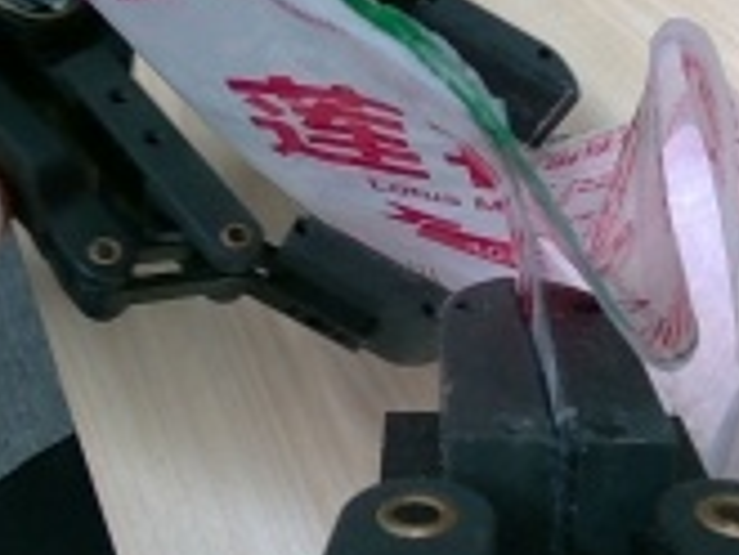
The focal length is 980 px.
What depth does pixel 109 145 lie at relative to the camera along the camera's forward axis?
0.583 feet

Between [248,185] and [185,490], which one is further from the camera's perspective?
[248,185]

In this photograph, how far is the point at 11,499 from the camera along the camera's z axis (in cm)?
40.4

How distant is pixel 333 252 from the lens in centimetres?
18.1

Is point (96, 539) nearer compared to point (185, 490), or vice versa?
point (185, 490)

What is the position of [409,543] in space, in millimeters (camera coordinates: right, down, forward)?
(3, 19, 70)

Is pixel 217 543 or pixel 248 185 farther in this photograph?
pixel 248 185

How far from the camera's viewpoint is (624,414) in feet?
0.270

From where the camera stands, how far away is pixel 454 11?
215mm

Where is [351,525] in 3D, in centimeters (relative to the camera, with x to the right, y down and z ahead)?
(-0.1, 1.9, 7.2)

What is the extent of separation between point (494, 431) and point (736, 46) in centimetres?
21.0

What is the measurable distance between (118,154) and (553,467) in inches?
4.68

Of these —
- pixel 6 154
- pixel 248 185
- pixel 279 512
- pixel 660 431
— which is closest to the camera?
pixel 660 431

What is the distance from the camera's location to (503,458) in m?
0.080

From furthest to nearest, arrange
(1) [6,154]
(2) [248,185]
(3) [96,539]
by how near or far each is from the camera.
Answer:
(3) [96,539] → (2) [248,185] → (1) [6,154]

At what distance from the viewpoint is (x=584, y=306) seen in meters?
0.109

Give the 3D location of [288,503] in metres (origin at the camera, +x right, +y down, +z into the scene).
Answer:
(-0.019, 0.055, 0.235)

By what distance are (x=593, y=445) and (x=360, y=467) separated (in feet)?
0.519

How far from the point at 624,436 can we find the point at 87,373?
0.726 feet

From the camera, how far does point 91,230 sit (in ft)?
0.571

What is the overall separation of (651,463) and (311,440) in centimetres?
16.8

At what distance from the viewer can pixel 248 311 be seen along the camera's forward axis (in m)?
0.267

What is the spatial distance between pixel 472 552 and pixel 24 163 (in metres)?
0.128
